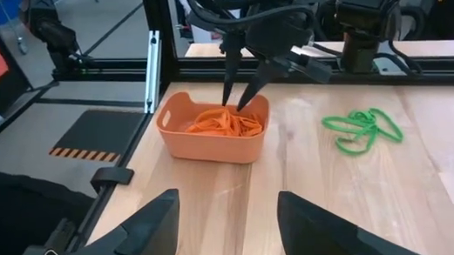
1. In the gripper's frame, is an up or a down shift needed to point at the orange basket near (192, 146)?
It's down in the gripper's frame.
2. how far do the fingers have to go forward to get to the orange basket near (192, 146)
Looks like 11in.
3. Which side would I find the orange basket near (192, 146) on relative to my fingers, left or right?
Pretty sure it's left.
